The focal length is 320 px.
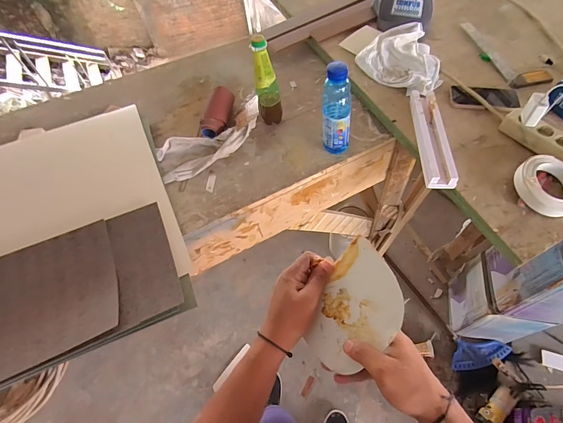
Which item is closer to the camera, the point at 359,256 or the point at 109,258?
the point at 359,256

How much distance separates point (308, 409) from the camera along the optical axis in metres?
1.20

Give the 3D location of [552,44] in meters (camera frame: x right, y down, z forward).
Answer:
(0.798, -0.492, 0.864)

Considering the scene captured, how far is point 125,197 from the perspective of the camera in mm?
880

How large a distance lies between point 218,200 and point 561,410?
1.12 m

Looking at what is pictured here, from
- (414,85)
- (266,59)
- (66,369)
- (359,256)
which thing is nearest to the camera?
(359,256)

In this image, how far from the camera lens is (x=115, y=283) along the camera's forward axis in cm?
62.9

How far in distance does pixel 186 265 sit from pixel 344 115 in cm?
44.9

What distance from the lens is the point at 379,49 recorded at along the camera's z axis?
2.883ft

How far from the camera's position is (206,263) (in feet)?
2.70

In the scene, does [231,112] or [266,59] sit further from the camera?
[231,112]

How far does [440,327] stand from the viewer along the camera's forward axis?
1.28m

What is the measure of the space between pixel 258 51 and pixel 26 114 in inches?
27.55

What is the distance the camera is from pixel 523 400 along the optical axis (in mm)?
1089

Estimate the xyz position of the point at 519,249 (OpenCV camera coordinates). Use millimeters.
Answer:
(458, 74, 571)

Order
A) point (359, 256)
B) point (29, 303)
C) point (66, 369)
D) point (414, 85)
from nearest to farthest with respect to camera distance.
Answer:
point (359, 256), point (29, 303), point (414, 85), point (66, 369)

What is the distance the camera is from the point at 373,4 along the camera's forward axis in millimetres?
1010

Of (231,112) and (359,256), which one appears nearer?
(359,256)

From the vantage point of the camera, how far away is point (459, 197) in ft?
2.12

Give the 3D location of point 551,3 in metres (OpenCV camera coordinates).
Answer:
(0.906, -0.698, 0.985)

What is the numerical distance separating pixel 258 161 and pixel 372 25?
59.7 cm

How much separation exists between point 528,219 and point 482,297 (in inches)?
21.41

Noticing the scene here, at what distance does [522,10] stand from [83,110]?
1401 millimetres
